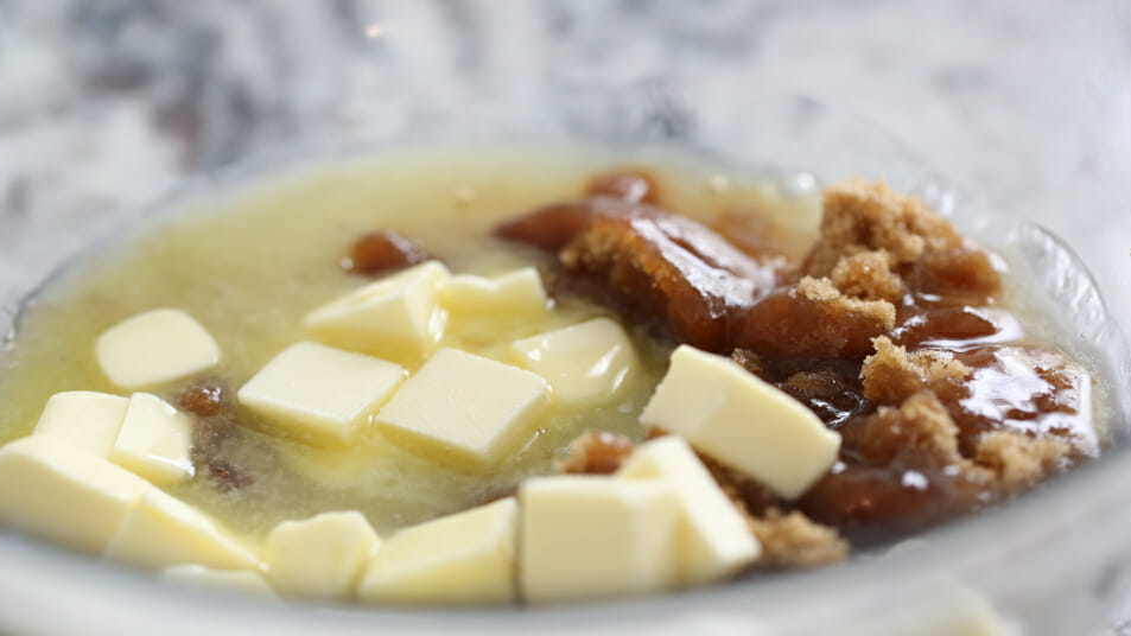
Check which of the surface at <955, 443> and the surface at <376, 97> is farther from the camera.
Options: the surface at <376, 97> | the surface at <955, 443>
the surface at <376, 97>
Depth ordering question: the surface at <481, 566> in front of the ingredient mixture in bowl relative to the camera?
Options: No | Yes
Yes
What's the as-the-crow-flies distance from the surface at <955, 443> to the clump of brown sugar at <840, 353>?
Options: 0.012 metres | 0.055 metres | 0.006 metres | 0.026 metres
0.026 metres
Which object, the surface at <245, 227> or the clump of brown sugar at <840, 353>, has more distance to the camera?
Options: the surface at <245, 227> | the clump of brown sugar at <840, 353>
the surface at <245, 227>
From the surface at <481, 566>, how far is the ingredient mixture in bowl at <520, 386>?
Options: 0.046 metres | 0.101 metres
0.046 metres
